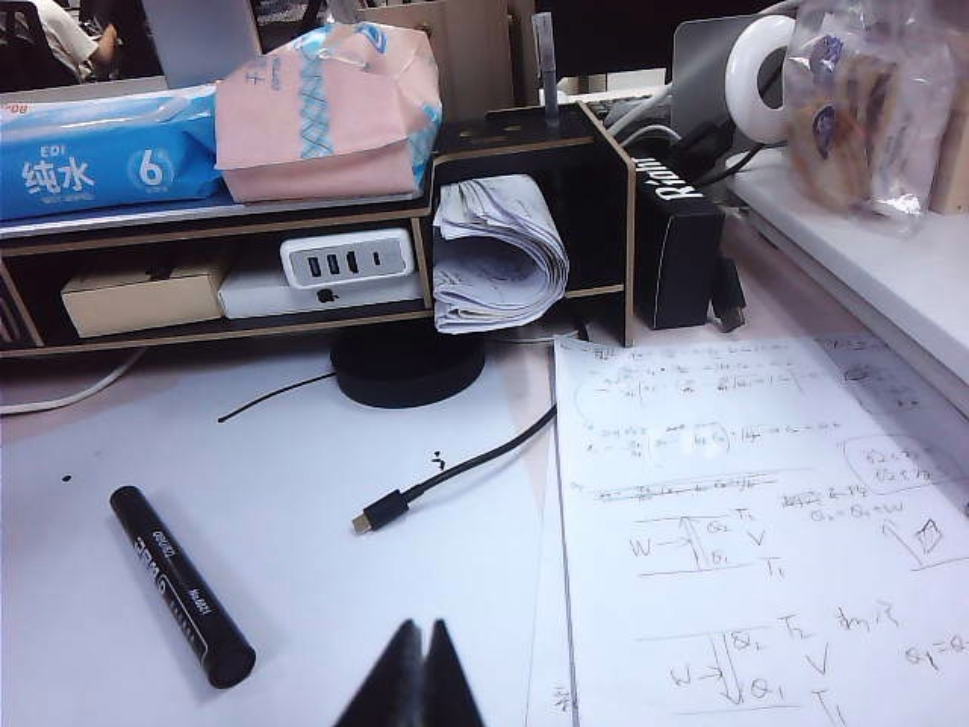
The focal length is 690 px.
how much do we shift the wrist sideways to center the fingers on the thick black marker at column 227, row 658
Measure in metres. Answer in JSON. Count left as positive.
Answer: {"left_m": 0.092}
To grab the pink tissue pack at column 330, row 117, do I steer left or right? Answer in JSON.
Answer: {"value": "left"}
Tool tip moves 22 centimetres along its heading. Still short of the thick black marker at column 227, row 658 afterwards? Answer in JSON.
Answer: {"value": false}
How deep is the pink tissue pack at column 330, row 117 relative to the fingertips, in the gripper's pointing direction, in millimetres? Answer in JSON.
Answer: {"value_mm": 332}
